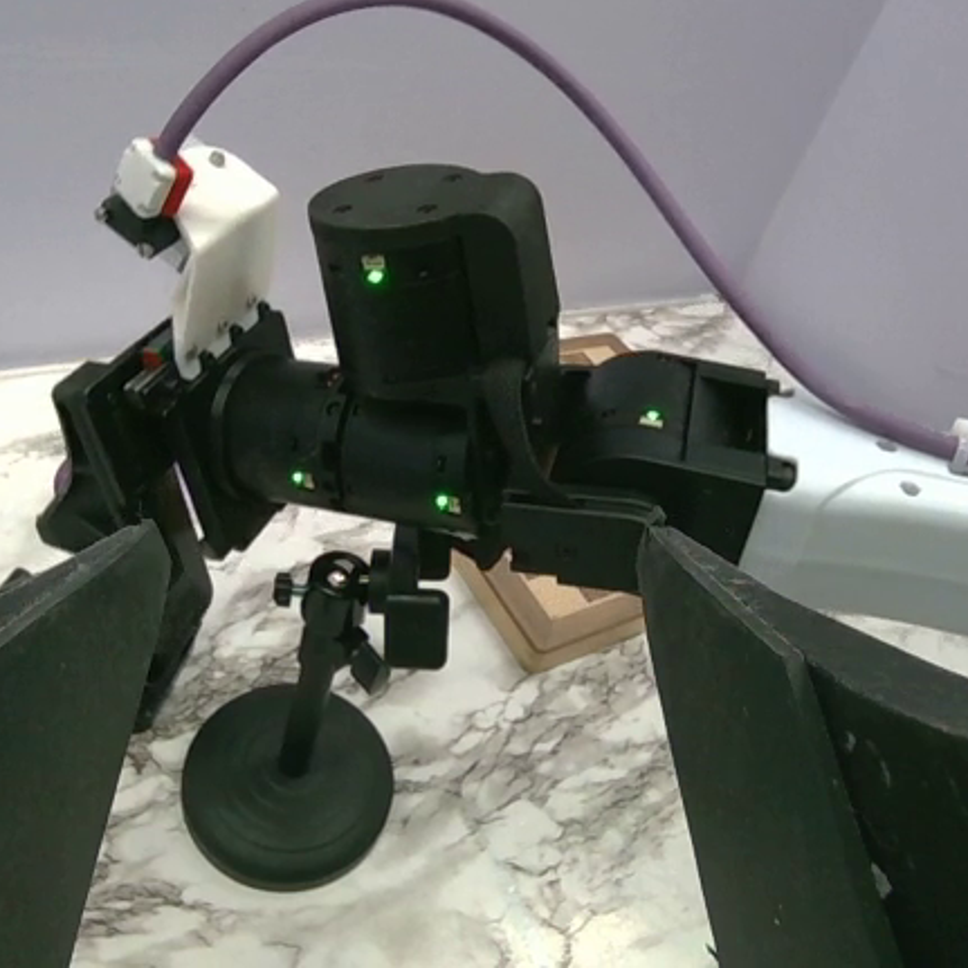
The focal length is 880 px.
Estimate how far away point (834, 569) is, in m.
0.271
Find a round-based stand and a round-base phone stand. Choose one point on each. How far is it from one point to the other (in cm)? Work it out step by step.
Round-based stand: pixel (279, 832), depth: about 44.0 cm
Round-base phone stand: pixel (288, 778), depth: about 45.9 cm
Offset in the image plane: about 2.0 cm
Depth offset = 45.9 - 44.0 = 1.9 cm
Distance = sqrt(offset in the image plane^2 + depth offset^2) = sqrt(2.0^2 + 1.9^2) = 2.8 cm
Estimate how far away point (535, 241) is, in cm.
26.9
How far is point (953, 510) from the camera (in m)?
0.255
